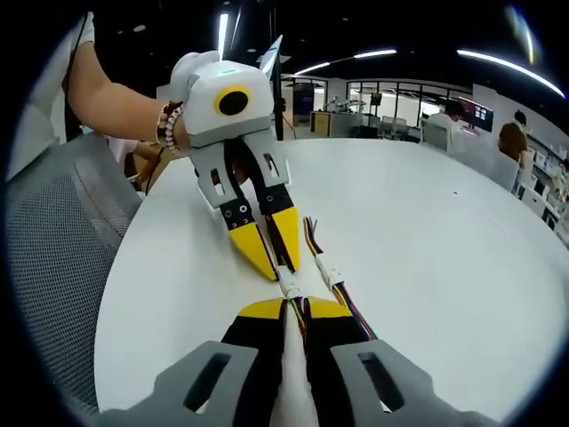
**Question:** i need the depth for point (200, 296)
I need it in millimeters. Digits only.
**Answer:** 126

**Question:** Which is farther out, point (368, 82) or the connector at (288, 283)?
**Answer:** point (368, 82)

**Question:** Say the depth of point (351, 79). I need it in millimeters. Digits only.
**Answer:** 5400

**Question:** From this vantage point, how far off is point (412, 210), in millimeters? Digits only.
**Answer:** 233

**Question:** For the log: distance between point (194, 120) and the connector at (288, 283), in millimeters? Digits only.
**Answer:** 144

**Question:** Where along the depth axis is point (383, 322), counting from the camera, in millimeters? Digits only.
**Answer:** 107

